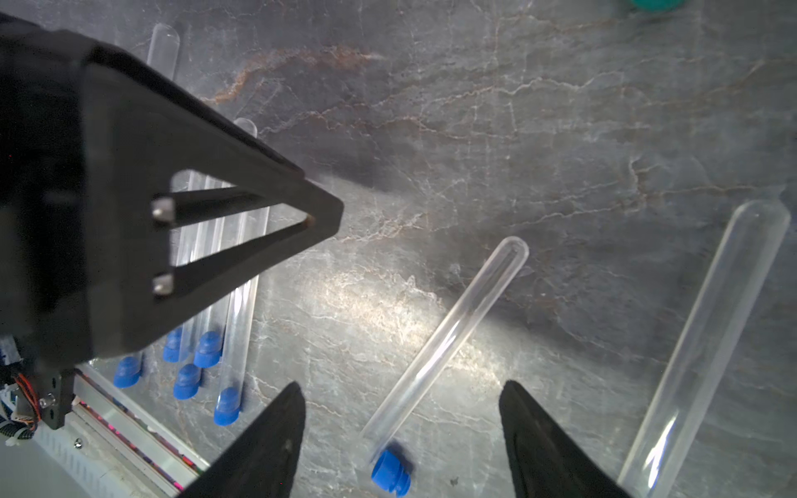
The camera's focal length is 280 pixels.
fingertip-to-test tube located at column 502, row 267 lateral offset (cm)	right 5.0
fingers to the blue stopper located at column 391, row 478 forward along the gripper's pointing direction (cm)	2.2
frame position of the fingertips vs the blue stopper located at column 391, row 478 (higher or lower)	higher
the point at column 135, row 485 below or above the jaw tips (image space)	below
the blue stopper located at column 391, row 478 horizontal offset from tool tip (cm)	left 0.6
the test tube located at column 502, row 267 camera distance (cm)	13.9
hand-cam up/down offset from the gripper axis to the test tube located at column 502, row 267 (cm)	up 1.5
